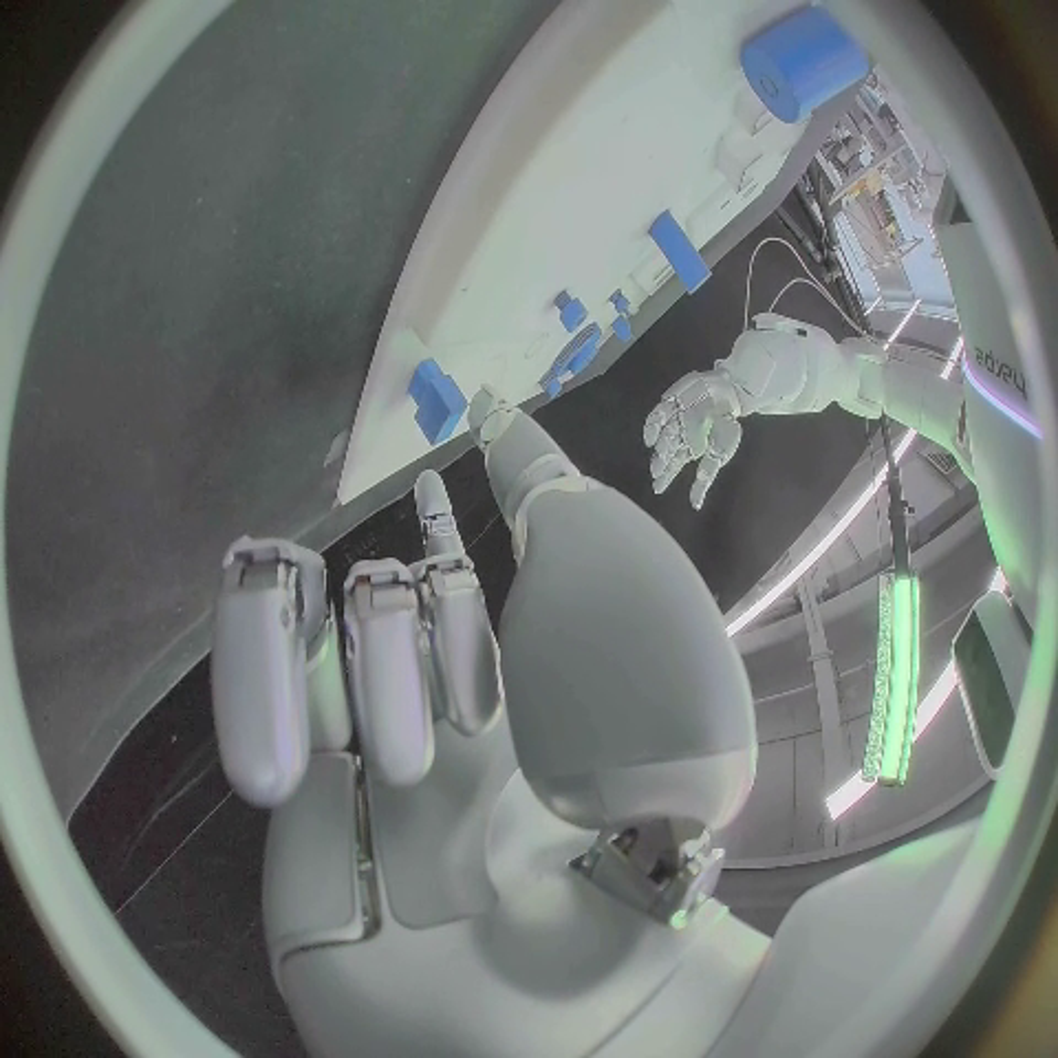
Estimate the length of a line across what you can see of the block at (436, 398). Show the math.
True size ≈ 1.9 cm
Opposite edges: (416, 412), (455, 386)
Apparent size = √((455 - 416)² + (412 - 386)²) = 47 px
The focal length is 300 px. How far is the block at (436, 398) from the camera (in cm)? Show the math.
Depth = focal length · true size / apparent size = 300 · 1.9 / 47 = 12.1 cm
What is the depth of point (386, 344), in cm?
8.7
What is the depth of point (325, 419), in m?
0.098
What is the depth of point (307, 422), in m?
0.090
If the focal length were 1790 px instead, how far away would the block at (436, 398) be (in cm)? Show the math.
Depth = focal length · true size / apparent size = 1790 · 1.9 / 47 = 72.4 cm
